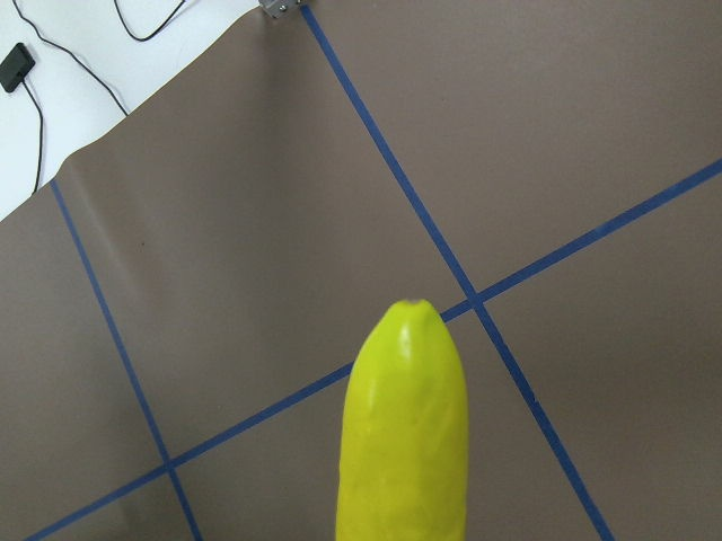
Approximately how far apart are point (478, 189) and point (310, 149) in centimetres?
18.4

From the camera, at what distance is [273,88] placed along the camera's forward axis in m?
0.57

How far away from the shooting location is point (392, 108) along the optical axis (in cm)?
52.6

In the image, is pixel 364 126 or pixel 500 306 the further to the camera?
pixel 364 126

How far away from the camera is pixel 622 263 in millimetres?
450

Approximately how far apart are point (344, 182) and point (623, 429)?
346 mm

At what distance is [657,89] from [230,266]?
450 mm

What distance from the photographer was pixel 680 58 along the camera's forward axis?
1.443 ft

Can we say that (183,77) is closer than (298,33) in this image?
No

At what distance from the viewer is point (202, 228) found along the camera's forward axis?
598 mm

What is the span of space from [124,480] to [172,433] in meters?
0.09

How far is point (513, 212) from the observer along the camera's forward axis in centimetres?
48.2

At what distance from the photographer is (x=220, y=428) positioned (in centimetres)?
58.0

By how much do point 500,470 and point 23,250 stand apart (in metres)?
0.65

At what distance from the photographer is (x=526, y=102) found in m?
0.48

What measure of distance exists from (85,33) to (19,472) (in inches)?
25.77

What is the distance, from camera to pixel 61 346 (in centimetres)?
66.5

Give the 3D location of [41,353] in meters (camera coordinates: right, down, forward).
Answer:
(-0.418, 0.111, 0.677)

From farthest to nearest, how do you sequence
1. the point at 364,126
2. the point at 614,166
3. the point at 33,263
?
the point at 33,263 → the point at 364,126 → the point at 614,166

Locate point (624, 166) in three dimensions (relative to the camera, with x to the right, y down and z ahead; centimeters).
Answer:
(22.9, -8.9, 45.2)

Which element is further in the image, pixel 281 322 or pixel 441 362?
pixel 281 322

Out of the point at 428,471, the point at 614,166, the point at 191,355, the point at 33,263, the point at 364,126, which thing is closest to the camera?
the point at 428,471

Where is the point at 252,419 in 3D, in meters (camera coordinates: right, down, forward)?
(-0.119, 0.165, 0.567)
